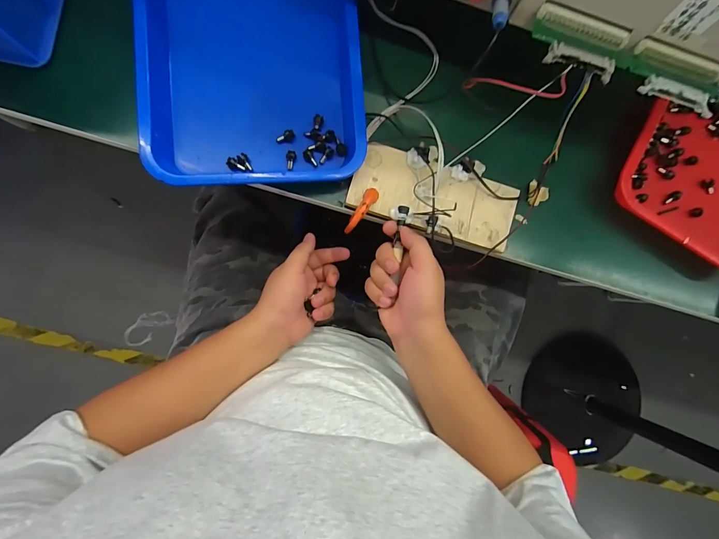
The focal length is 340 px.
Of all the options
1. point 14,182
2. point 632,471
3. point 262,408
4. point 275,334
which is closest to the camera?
point 262,408

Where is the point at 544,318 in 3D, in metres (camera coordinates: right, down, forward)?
(0.610, 0.162, 1.142)

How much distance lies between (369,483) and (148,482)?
0.16 meters

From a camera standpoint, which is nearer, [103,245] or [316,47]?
[316,47]

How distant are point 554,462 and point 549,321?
537 millimetres

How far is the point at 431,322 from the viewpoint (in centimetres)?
36.0

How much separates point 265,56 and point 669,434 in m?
1.44

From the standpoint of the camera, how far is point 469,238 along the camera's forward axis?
0.41 meters

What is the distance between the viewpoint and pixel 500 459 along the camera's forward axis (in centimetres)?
36.5

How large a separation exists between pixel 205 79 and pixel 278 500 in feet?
1.48

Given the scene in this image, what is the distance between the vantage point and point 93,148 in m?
1.01

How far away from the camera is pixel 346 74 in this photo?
0.40m

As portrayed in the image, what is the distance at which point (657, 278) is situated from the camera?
46.6cm

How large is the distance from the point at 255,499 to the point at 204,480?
0.04 m

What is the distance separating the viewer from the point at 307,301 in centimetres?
44.4

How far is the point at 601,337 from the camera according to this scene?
54.57 inches

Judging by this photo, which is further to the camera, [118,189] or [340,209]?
[118,189]

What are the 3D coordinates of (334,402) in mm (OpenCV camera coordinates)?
(-25, 131, 341)

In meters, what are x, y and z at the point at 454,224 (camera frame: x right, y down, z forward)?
(0.114, -0.054, 0.411)

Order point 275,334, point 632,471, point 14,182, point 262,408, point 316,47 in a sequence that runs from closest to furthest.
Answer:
1. point 262,408
2. point 275,334
3. point 316,47
4. point 14,182
5. point 632,471

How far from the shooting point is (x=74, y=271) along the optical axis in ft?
3.55

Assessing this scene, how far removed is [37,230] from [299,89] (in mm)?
1013

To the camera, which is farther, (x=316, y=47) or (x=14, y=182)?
(x=14, y=182)
